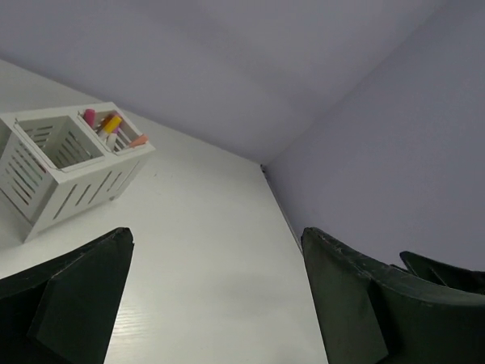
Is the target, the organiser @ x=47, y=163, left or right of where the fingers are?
left
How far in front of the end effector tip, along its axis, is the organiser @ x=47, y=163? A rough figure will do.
7 in
